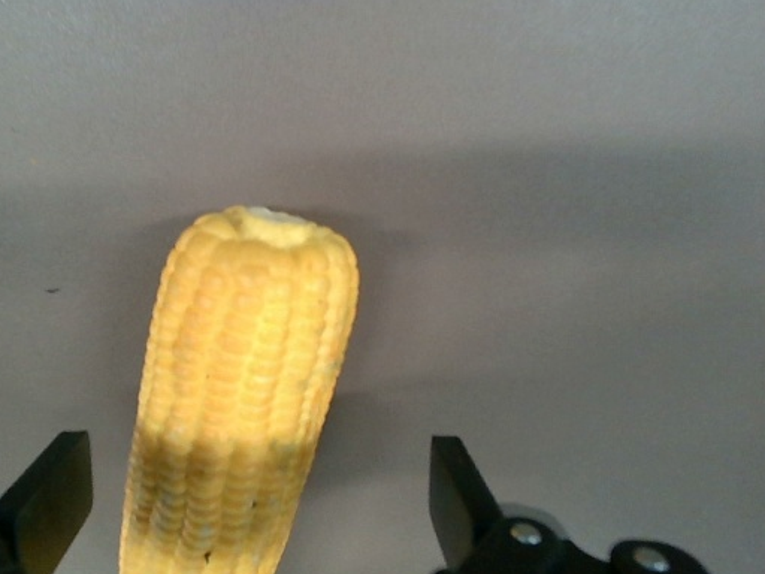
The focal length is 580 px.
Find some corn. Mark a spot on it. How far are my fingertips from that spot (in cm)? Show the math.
Where the fingertips would meet: pixel (266, 449), depth ≈ 16.4 cm
Corn: pixel (248, 356), depth ≈ 13.3 cm
Ahead = object depth - fingertip depth = 13.3 - 16.4 = -3.1 cm
Right of the fingertips ≈ -0.2 cm
Down from the fingertips ≈ -3.3 cm
Distance = sqrt(ahead^2 + right^2 + down^2) = sqrt((-3.1)^2 + (-0.2)^2 + (-3.3)^2) = 4.5 cm
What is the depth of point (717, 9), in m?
0.16
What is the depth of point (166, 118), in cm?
16.5
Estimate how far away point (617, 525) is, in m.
0.20
